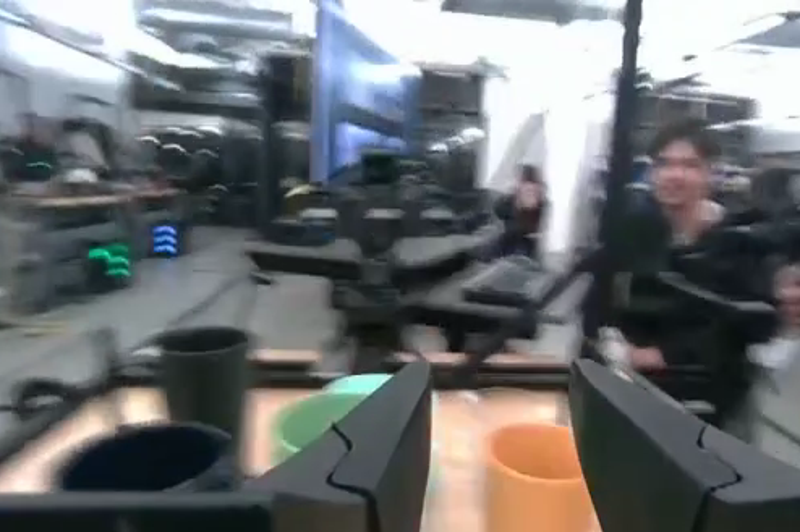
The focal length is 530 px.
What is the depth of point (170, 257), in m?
5.260
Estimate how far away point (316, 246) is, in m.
1.210
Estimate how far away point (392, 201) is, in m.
0.616
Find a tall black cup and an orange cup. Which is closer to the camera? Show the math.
Tall black cup: at (204, 366), depth ≈ 38.7 cm
Orange cup: at (536, 492), depth ≈ 29.9 cm
Comparison: 29.9 < 38.7
Closer to the camera: orange cup
